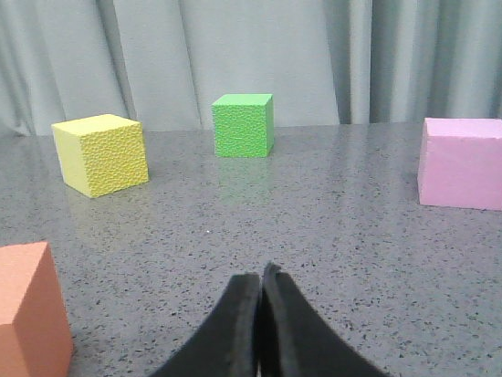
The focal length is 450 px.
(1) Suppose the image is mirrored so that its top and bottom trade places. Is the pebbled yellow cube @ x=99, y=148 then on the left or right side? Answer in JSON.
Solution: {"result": "left"}
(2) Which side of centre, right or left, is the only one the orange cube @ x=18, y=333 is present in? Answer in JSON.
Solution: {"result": "left"}
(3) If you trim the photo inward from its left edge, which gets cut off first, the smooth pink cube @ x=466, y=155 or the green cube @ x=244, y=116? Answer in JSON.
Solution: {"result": "the green cube"}
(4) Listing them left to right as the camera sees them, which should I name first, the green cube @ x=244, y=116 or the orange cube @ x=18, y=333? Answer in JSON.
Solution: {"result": "the orange cube"}
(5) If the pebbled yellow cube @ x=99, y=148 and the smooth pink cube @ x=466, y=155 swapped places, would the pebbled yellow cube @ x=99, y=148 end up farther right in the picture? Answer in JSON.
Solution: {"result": "yes"}
